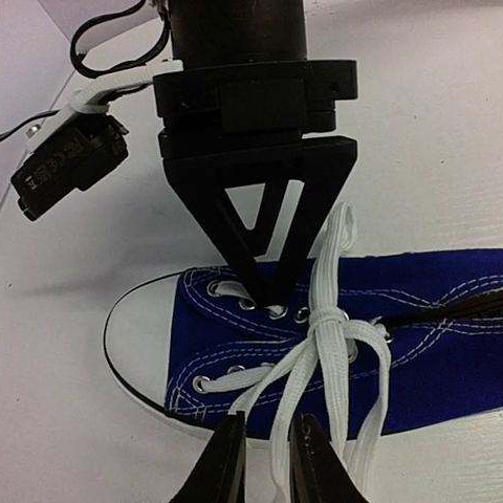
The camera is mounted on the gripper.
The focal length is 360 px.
- Left or right of the gripper: the shoe?
- right
- How far ahead of your fingertips is the shoe, counting only the way the gripper faces, in m?
- Roughly 0.04 m ahead of the tips.
